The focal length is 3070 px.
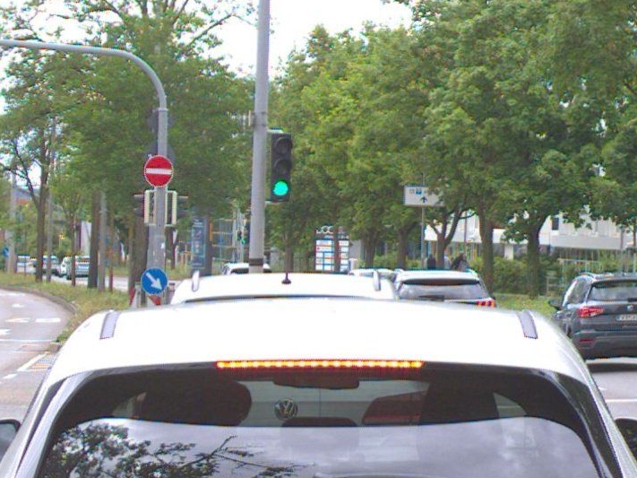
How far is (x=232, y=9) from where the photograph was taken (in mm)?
75571

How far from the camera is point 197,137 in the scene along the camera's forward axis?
2521 inches

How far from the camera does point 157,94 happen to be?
65.1 metres

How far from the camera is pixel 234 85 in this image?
219 feet

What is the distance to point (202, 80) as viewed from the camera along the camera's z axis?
65.6m

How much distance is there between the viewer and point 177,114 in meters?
65.1
